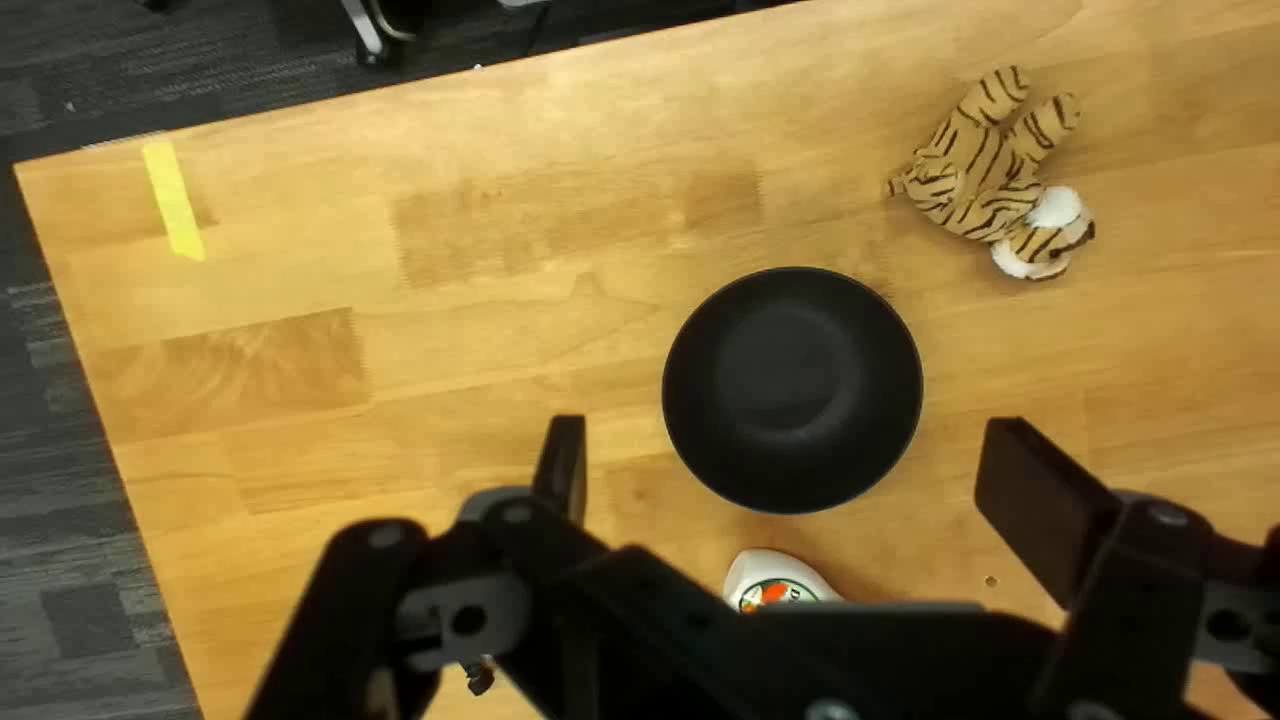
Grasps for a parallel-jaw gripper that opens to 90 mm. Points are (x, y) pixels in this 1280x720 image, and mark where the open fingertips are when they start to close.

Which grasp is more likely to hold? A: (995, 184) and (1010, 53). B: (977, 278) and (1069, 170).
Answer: B

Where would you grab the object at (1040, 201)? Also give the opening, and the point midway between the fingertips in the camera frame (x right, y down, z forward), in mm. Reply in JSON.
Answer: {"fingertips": [[956, 251], [1061, 158]], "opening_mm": 86, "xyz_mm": [242, -104, 485]}

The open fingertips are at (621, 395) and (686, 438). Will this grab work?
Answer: No

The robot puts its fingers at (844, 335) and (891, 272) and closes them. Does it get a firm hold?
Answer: Yes

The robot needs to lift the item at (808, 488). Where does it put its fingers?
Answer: [[660, 436], [727, 406]]

